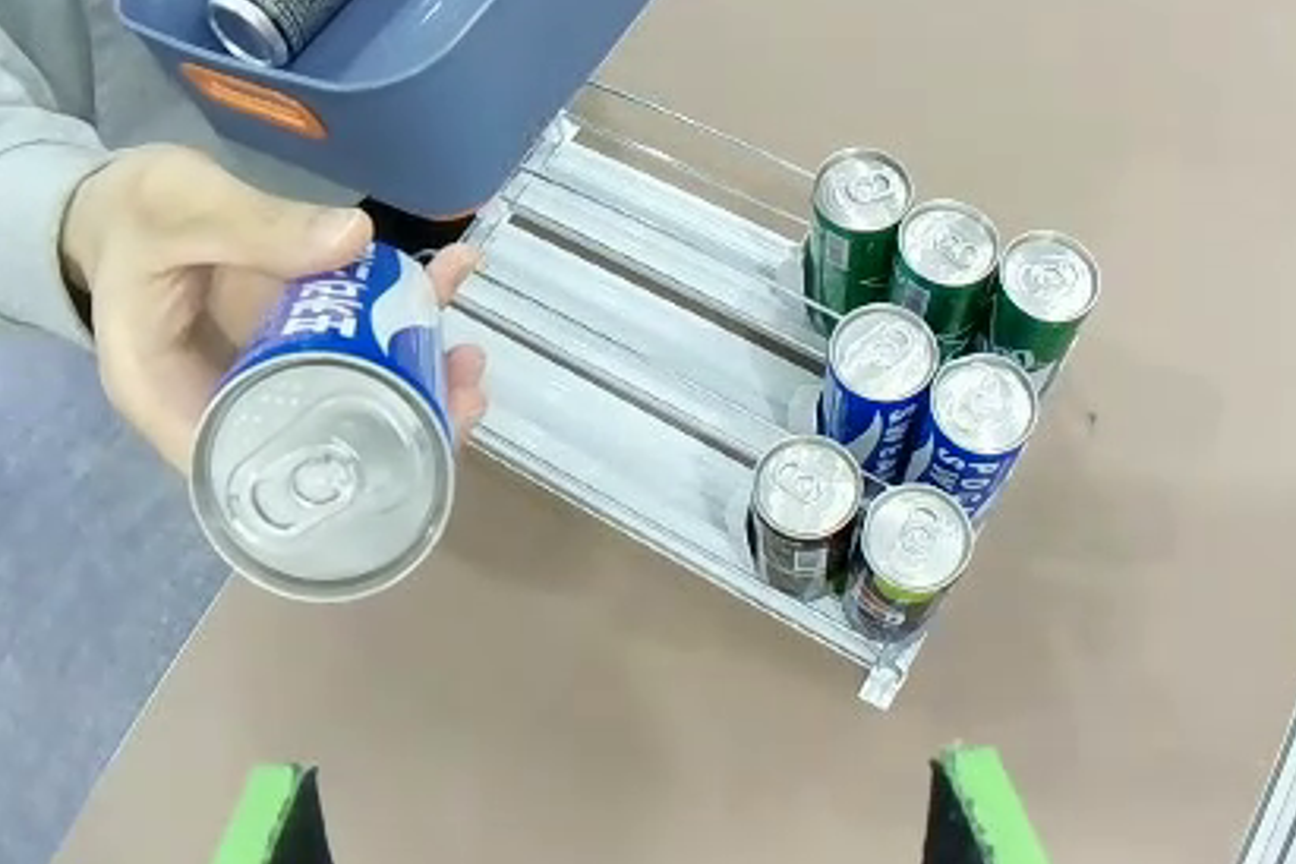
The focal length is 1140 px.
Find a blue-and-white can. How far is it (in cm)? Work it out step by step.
Position in the image: (979, 424)
Edge pixels: (943, 486), (1005, 362)
Apparent span = sqrt((1005 - 943)^2 + (486 - 362)^2) = 139 px
Physical span: about 6.7 cm
Depth = focal length * physical span / apparent span = 1140 * 6.7 / 139 = 54.9 cm
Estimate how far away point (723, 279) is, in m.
0.702
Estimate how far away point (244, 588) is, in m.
0.658
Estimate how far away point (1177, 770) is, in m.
0.562
